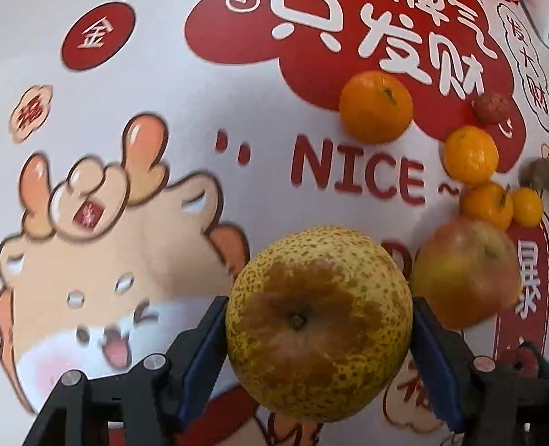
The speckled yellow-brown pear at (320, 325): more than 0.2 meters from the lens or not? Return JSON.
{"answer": false}

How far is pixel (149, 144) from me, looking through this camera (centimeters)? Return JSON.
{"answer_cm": 15.7}

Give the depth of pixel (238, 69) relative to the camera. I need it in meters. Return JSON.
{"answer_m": 0.173}

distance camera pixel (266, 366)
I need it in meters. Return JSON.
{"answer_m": 0.088}

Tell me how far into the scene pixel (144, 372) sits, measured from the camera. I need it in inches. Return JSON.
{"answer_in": 2.9}

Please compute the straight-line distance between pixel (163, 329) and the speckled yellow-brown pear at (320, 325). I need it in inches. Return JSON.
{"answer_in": 3.8}

